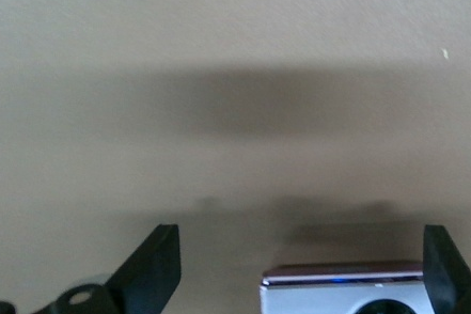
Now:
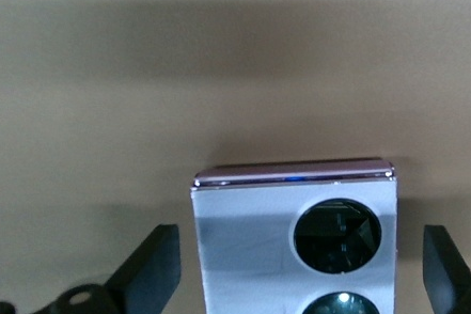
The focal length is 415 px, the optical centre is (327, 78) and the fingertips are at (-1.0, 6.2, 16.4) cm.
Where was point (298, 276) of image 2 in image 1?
out of view
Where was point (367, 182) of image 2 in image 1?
[407, 284]
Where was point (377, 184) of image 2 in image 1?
[416, 287]
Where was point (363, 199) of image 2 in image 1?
[406, 300]
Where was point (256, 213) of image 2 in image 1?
[316, 311]
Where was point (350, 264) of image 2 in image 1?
out of view
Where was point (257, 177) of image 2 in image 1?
[315, 278]
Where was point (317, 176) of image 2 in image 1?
[365, 278]
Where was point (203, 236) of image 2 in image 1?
out of view
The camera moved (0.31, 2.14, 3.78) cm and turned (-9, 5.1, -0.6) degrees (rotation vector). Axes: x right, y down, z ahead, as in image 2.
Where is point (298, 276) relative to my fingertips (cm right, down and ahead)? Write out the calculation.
In image 1: out of view, so can't triangulate
Depth ~ 15.4 cm
Right of the camera = (x - centre x) * depth / focal length = (298 - 327) * 15.4 / 415 = -1.1 cm
Down from the camera = (y - centre y) * depth / focal length = (276 - 78) * 15.4 / 415 = 7.3 cm
Offset = (right, down, depth) - fingertips = (-1.1, 7.3, 15.4) - (-1.0, 6.2, 16.4) = (-0.1, 1.1, -1.0) cm
Would closing now pinch that exact spot? maybe
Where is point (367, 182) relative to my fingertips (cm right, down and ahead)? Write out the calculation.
In image 1: (407, 284)
Lens distortion: small, but the point shifts too little to triangulate reliably
Depth ~ 14.7 cm
Right of the camera = (x - centre x) * depth / focal length = (367 - 327) * 14.7 / 415 = 1.4 cm
Down from the camera = (y - centre y) * depth / focal length = (182 - 78) * 14.7 / 415 = 3.7 cm
Offset = (right, down, depth) - fingertips = (1.4, 3.7, 14.7) - (-1.0, 6.2, 16.4) = (2.4, -2.5, -1.7) cm
Would closing now pinch that exact spot? no
